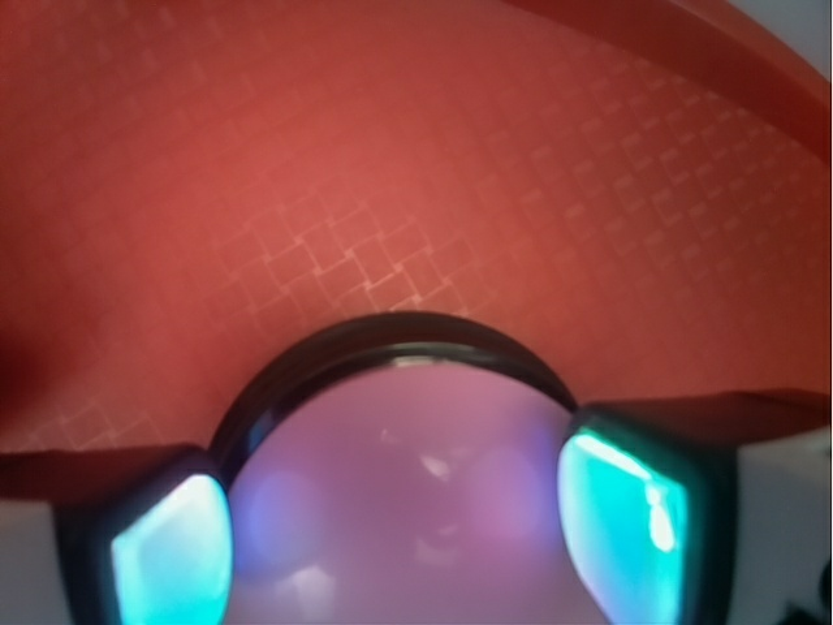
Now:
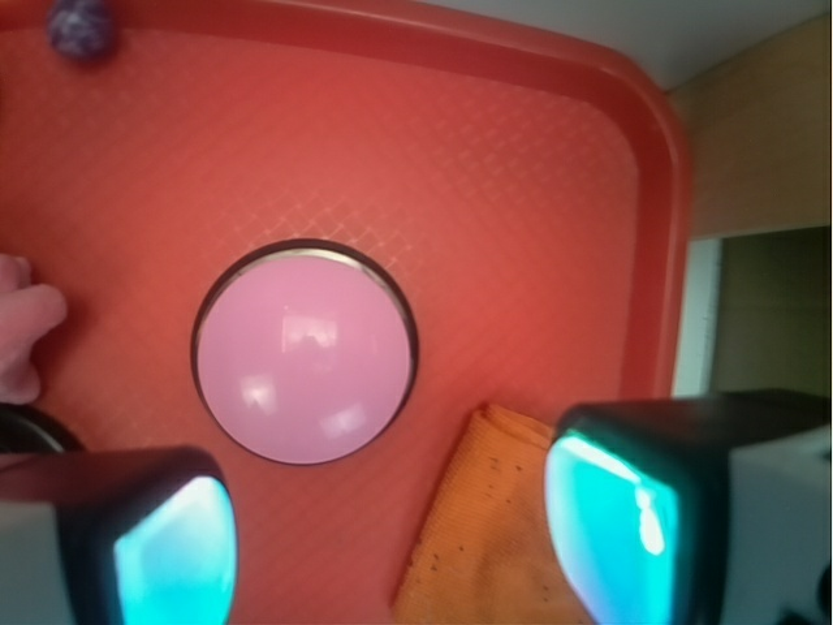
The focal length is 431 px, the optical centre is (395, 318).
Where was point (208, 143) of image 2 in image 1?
[237, 102]
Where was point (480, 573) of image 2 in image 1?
out of view
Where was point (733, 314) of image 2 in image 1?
out of view
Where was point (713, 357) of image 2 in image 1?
out of view
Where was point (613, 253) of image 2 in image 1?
[815, 362]
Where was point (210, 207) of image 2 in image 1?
[222, 213]
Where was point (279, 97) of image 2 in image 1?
[368, 42]
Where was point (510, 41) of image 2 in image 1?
[734, 27]
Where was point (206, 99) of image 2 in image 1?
[244, 27]
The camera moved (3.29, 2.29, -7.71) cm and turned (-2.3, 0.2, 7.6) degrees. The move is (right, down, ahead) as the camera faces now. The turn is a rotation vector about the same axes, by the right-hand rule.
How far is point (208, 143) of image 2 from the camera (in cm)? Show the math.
Same point in image 1: (237, 102)
Lens distortion: small
With the camera's turn undone = (237, 102) rotated by (2.3, -0.2, -7.6) degrees = (203, 103)
Parallax in y = 103 - 143 = -40 px
Pixels from centre = 103 - 318 = -215 px
Depth = (focal length · move down - pixels from centre · move ahead) / parallax = (431 · 2.29 - (-215) · (-7.71)) / (-40) = (986.99 - 1657.65) / (-40) = -670.66 / (-40) = 16.8 cm
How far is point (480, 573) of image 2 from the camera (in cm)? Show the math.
Same point in image 1: out of view, so can't triangulate
Depth by eye ≈ 18.2 cm
